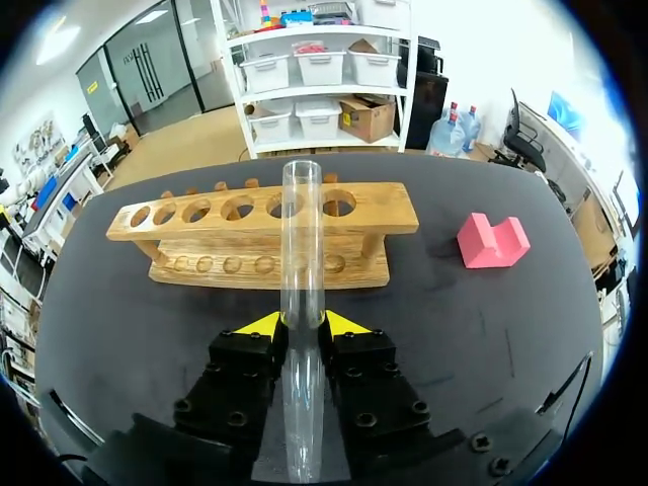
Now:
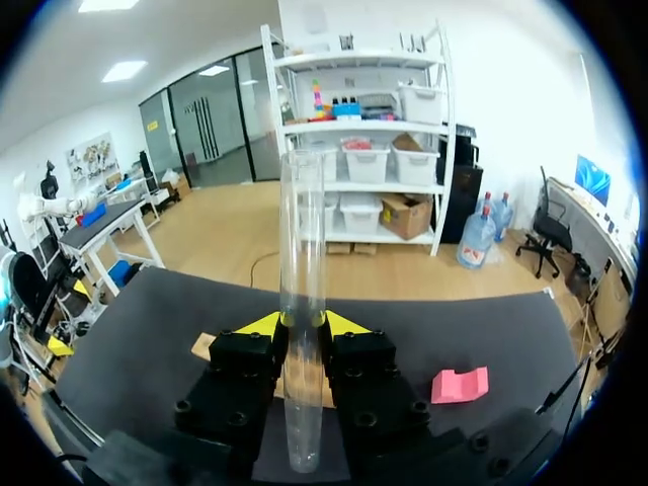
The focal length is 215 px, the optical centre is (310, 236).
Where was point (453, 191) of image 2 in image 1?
[416, 97]
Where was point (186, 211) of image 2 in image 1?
[138, 159]
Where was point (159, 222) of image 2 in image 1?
[113, 178]
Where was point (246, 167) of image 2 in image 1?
[194, 102]
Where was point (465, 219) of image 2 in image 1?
[431, 124]
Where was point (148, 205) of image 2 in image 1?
[100, 166]
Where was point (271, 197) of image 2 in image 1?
[222, 124]
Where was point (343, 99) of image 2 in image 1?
[293, 11]
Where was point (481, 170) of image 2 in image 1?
[446, 79]
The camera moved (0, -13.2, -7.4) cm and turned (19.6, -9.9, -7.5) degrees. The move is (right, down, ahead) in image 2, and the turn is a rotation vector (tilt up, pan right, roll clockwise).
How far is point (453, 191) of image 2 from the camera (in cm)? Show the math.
Same point in image 1: (416, 97)
Lens distortion: too large to triangulate
Estimated depth ≈ 137.7 cm
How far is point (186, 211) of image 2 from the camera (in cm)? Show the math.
Same point in image 1: (138, 159)
Lens distortion: too large to triangulate
Estimated depth ≈ 293.0 cm
